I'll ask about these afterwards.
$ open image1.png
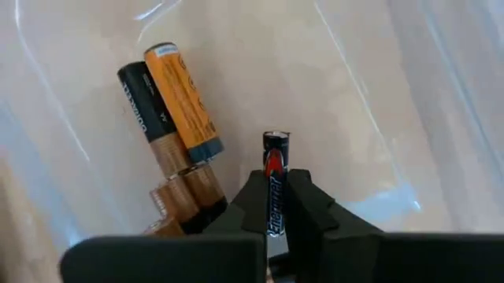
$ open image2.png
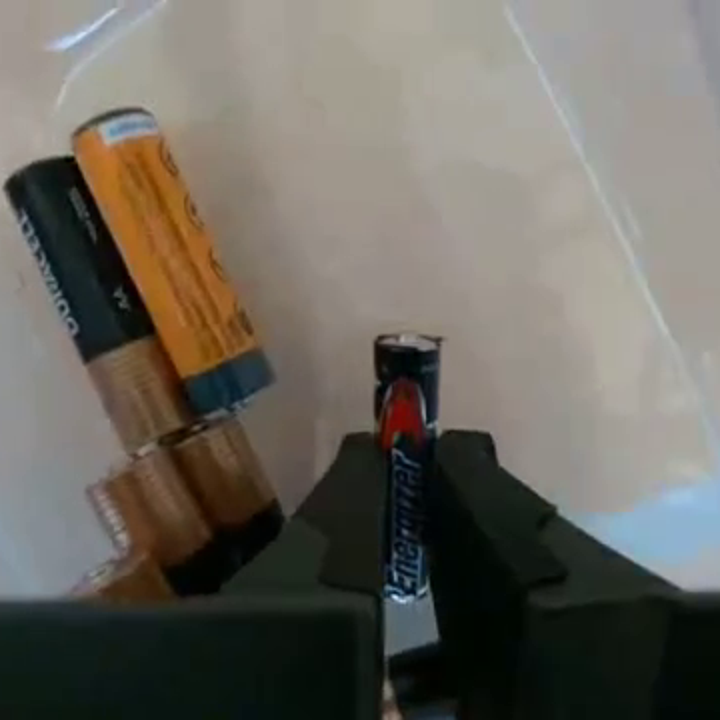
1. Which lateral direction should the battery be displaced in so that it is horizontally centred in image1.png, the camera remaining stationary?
Right
